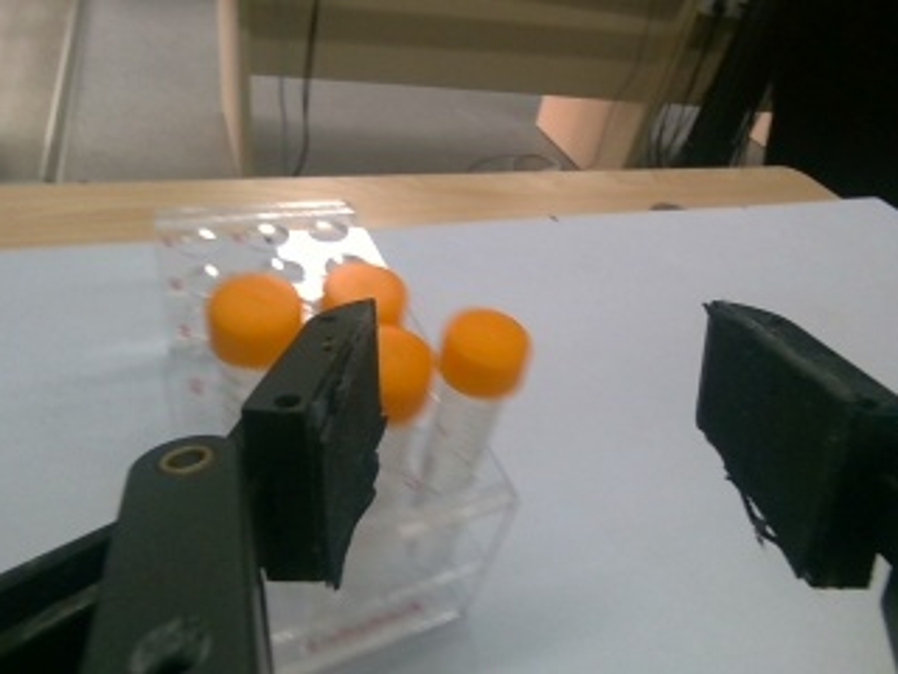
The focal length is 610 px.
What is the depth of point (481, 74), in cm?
155.2
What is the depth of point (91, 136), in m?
1.68
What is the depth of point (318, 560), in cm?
7.4
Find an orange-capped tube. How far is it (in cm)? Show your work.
Position in the image: (357, 282)
Opposite edges: (327, 280), (406, 300)
Size in pixels = sqrt((406 - 327)^2 + (300 - 280)^2) = 81 px
True size ≈ 1.9 cm
Depth = focal length * true size / size in pixels = 610 * 1.9 / 81 = 14.3 cm
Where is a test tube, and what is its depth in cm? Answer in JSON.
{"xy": [486, 338], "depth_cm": 14.0}
